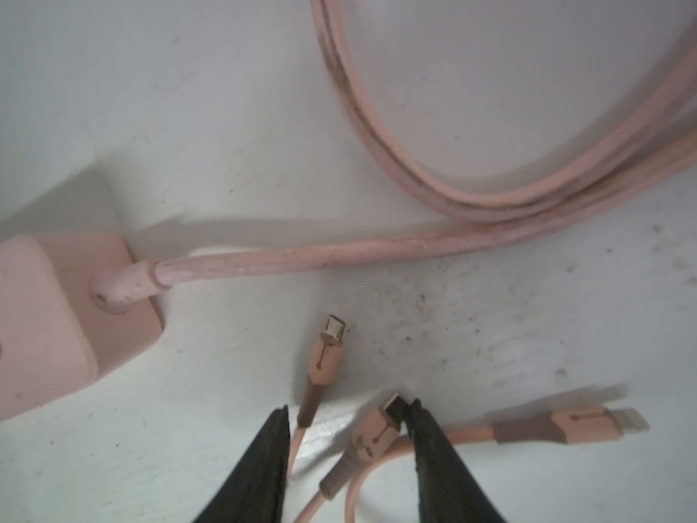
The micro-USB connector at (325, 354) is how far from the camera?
3.8 in

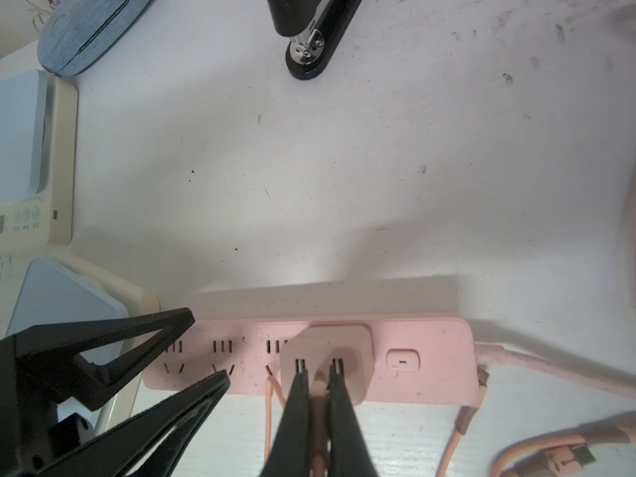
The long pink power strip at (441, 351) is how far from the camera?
5.9 in

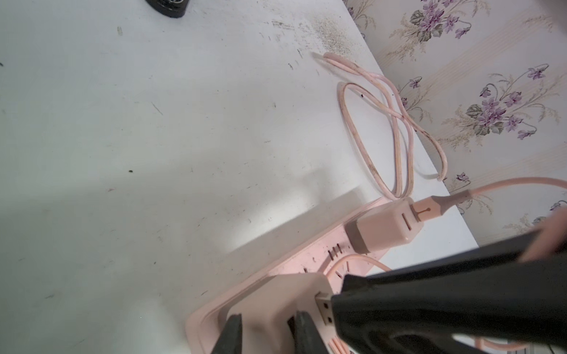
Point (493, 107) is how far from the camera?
19.5 in

